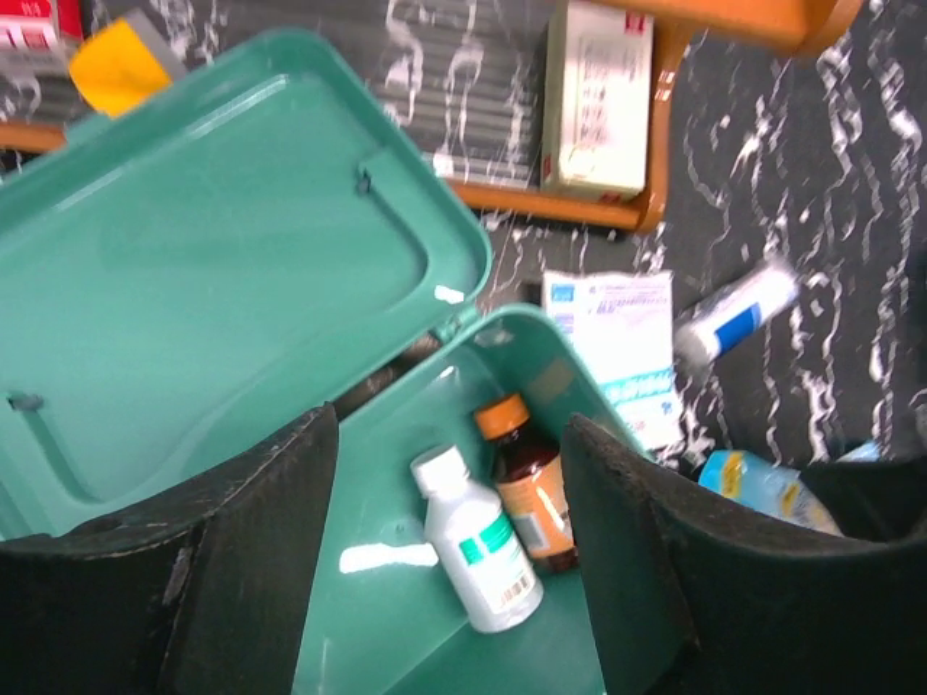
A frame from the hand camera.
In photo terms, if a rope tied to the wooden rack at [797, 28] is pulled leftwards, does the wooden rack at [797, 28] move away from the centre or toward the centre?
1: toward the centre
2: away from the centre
1
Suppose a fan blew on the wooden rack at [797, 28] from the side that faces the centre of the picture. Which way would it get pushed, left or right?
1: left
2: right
2
